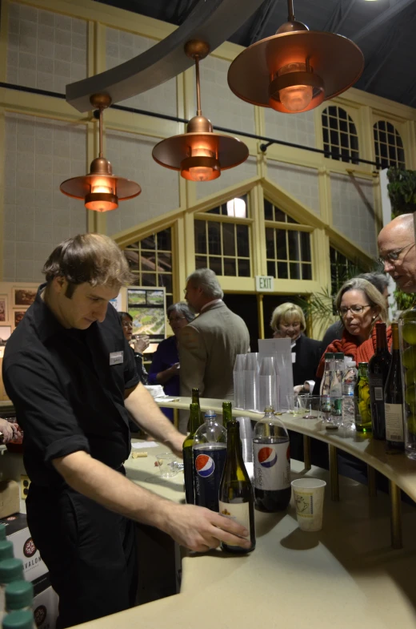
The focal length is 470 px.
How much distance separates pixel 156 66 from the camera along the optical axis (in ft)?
7.72

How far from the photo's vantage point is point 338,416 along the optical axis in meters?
1.68

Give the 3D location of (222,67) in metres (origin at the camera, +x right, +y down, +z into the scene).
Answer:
(0.22, -3.84, 7.36)

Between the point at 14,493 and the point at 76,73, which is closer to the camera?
the point at 14,493

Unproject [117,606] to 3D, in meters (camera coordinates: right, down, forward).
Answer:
(-0.28, 0.90, 1.46)

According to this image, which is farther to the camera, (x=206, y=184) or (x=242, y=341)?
(x=206, y=184)

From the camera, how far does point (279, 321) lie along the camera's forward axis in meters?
3.86

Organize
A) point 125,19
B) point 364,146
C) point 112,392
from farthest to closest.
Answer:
1. point 364,146
2. point 125,19
3. point 112,392

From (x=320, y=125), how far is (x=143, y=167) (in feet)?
11.3

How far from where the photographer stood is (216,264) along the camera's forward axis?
7090mm

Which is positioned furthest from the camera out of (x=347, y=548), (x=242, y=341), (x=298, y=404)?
(x=242, y=341)

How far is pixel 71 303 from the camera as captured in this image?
4.79ft

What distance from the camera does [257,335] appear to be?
24.1 feet

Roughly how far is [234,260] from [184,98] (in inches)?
97.6

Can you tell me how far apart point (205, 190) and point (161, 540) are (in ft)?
18.2

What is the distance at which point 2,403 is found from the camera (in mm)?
3633

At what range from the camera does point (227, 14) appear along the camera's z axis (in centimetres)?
194

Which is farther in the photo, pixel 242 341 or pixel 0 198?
pixel 0 198

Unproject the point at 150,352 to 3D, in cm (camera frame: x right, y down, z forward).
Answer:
(-79, 52, 641)

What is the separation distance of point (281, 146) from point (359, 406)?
273 inches

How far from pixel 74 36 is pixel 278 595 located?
7106 mm

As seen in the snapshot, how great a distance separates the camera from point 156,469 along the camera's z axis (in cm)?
220

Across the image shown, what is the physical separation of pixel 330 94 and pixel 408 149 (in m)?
8.17
